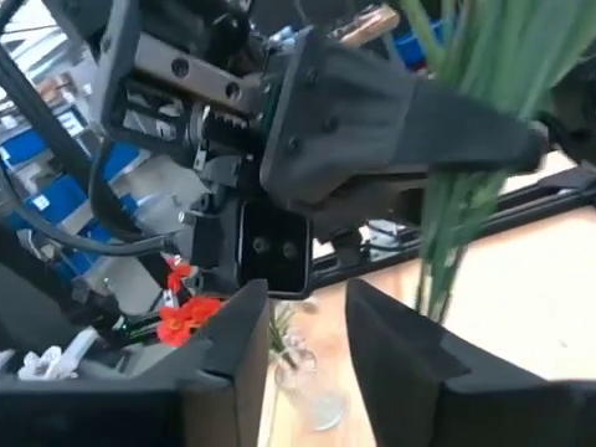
Input: need to line up on the stalks at pixel (471,196), how much each way
Answer in cm.
Output: 5 cm to the right; 2 cm up.
Input: Quick check: fingertips to the stalks at pixel (471,196), along the approach axis, how far? Answer in cm.
Output: 2 cm.
